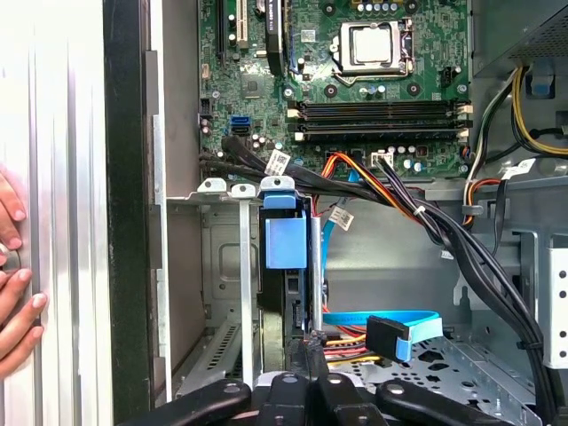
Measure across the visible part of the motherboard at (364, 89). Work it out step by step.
Real size ≈ 24.3 cm
Edges: (201, 89), (468, 89)
Size in the image = 468 - 201 = 267 px
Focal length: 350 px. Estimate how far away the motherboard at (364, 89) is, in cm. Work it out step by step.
Depth = focal length * real size / size in the image = 350 * 24.3 / 267 = 31.9 cm
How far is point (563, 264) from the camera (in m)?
0.173
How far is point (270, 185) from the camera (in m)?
0.181
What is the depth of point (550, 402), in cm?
18.9
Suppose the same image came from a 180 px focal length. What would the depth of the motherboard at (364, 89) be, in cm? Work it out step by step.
Depth = focal length * real size / size in the image = 180 * 24.3 / 267 = 16.4 cm
